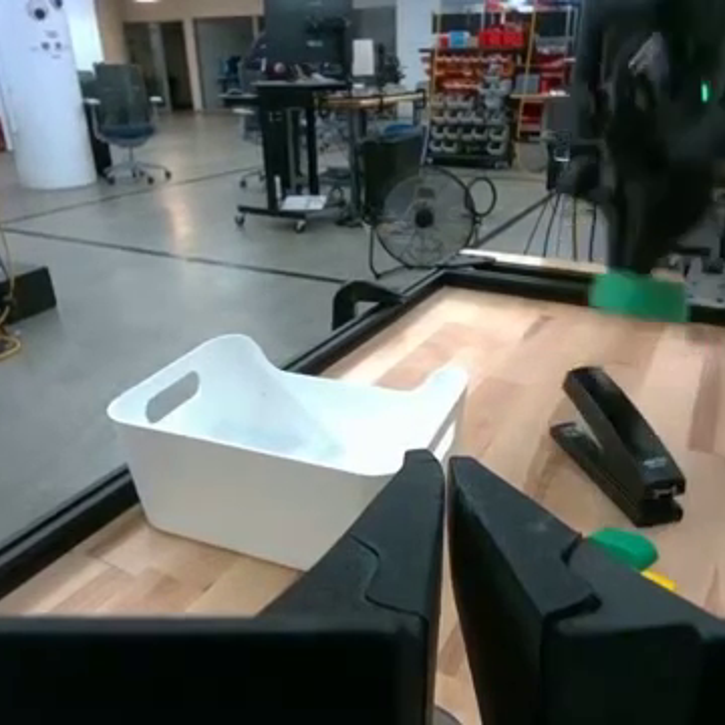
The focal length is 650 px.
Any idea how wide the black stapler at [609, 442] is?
Roughly 5.2 centimetres.
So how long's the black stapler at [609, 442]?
close to 12.4 centimetres
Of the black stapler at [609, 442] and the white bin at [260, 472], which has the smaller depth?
The white bin, I think.
